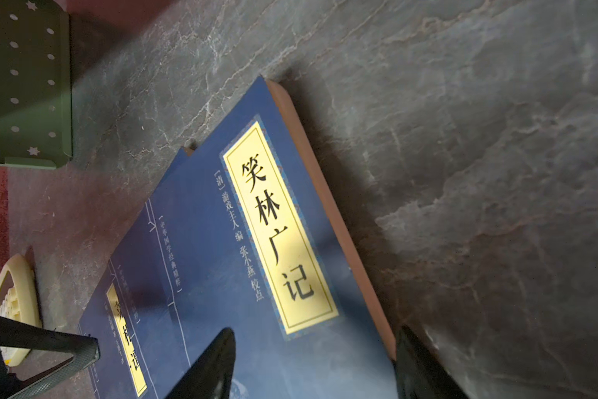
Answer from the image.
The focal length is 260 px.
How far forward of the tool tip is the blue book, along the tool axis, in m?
0.047m
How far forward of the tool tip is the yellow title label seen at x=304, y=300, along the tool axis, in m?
0.021m
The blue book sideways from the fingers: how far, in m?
0.040m left
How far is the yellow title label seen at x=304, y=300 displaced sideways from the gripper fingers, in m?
0.004m left
